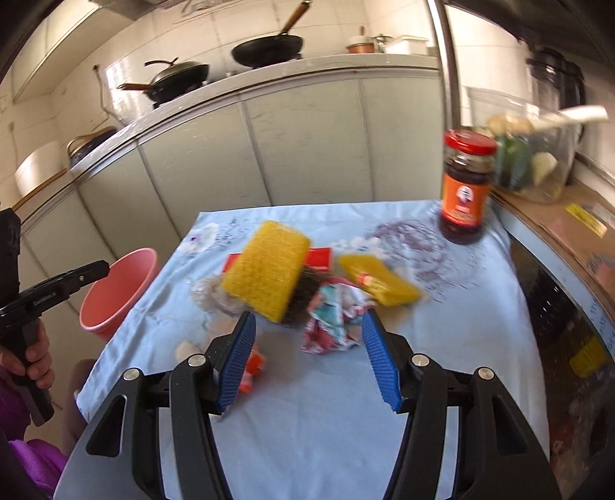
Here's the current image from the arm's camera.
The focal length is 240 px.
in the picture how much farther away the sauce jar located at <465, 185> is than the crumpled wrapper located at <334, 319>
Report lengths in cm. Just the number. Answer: 2.8
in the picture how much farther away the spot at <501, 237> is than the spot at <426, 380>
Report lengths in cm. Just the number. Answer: 18.6
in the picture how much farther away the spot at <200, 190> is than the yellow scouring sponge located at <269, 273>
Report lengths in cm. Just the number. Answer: 56.5
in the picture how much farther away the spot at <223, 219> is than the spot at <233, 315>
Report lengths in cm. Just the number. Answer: 21.6
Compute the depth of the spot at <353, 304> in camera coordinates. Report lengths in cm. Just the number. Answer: 18.9
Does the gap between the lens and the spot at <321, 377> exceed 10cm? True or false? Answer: true
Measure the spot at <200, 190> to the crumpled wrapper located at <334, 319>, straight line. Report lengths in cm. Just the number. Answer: 76.0
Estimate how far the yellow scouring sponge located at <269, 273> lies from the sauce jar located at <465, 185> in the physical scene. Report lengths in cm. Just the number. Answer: 22.6
